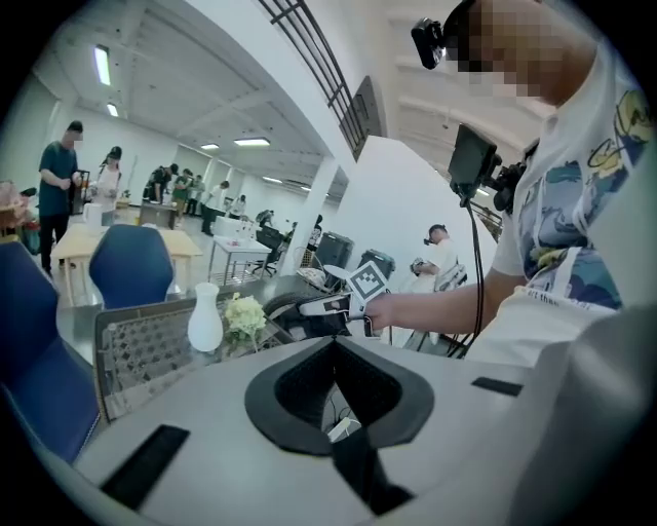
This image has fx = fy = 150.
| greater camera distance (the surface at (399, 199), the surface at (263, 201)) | surface at (263, 201) |
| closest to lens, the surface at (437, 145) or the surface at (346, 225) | surface at (346, 225) |
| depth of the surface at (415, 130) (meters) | 4.29 |
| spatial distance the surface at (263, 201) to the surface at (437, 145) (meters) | 6.96 |
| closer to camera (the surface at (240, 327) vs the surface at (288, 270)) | surface at (240, 327) |
